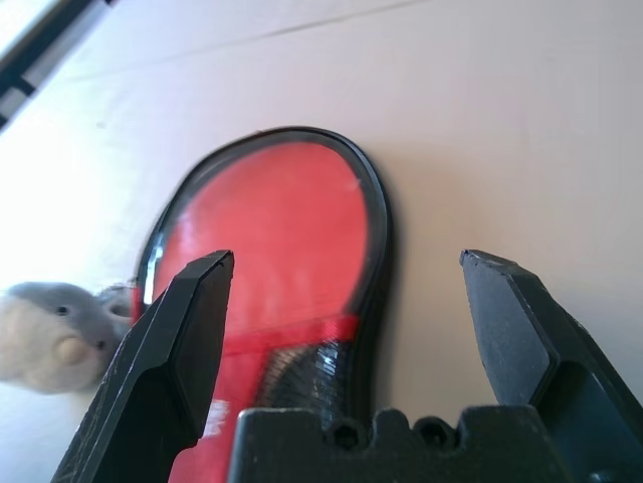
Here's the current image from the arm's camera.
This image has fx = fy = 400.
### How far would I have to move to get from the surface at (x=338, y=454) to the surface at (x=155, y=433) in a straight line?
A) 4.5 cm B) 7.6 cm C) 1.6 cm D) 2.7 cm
A

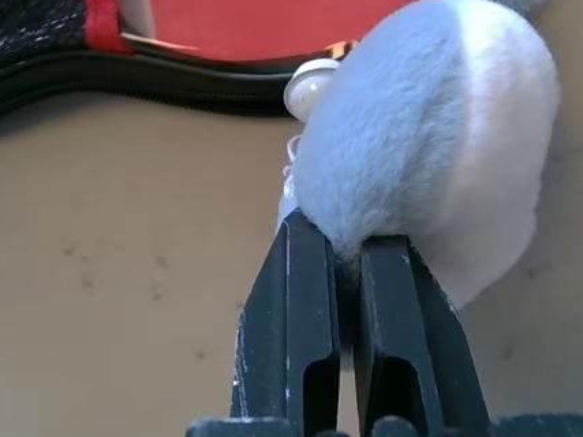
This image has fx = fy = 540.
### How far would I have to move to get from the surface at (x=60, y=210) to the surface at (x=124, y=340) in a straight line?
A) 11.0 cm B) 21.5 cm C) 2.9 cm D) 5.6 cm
D

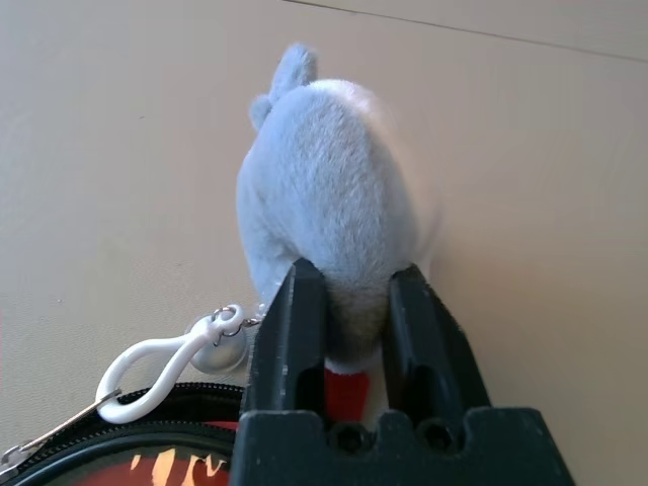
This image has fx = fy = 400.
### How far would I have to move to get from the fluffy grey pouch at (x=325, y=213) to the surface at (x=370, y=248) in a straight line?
1.5 cm

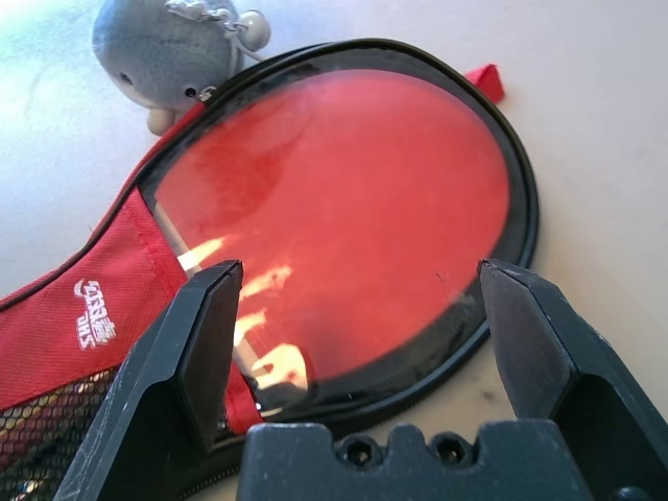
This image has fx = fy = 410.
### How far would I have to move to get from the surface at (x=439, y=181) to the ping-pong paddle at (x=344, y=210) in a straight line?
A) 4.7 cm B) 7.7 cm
A

